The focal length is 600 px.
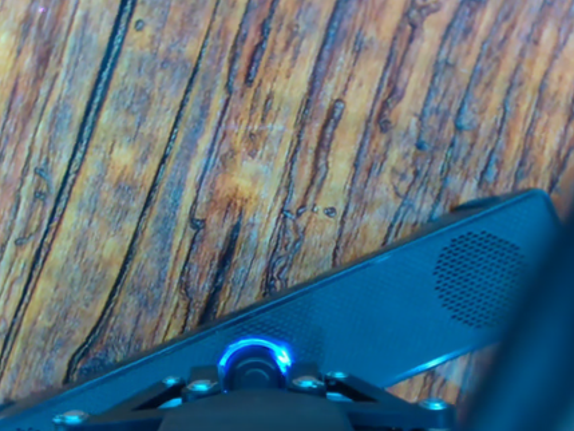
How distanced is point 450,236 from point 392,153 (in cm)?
6.6

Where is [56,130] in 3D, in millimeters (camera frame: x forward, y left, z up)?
(315, 122, 45)

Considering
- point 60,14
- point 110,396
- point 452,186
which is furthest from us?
point 452,186

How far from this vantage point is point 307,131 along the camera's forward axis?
32.8cm

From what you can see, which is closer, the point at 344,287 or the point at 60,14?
the point at 344,287

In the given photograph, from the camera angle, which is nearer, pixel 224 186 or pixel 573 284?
pixel 224 186

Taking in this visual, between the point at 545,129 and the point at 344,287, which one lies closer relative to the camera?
the point at 344,287

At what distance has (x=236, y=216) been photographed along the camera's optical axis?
1.082 ft

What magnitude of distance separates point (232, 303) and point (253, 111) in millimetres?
106

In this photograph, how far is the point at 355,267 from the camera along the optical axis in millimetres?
284

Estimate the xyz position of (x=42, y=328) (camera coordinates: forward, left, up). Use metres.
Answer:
(0.327, 0.134, -0.062)

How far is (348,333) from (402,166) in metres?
0.102

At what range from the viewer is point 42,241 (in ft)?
1.054

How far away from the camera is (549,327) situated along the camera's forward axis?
353 mm

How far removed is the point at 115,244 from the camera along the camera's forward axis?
0.326m

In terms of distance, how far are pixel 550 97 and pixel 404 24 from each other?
9.0 centimetres

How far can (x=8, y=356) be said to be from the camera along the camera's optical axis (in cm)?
32.7

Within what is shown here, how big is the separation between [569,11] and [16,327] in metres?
0.345

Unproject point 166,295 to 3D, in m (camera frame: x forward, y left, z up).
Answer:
(0.332, 0.067, -0.044)

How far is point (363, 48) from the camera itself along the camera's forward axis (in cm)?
32.5

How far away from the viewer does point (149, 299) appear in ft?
1.086

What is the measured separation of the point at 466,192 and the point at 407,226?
3.7cm

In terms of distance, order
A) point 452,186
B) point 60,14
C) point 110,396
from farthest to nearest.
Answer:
point 452,186
point 60,14
point 110,396
